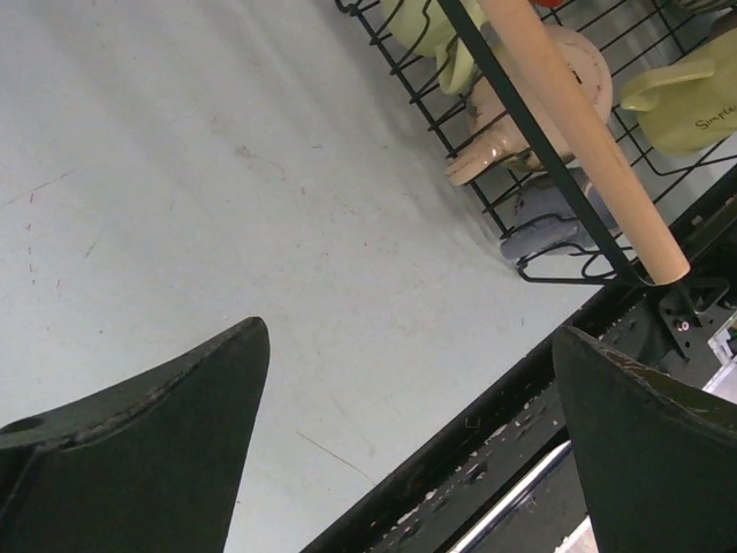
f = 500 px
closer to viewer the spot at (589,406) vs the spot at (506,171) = spot at (589,406)
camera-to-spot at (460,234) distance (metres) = 0.418
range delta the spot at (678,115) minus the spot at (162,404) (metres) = 0.317
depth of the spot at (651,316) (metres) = 0.461
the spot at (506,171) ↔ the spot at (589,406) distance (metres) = 0.344
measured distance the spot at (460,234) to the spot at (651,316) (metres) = 0.217
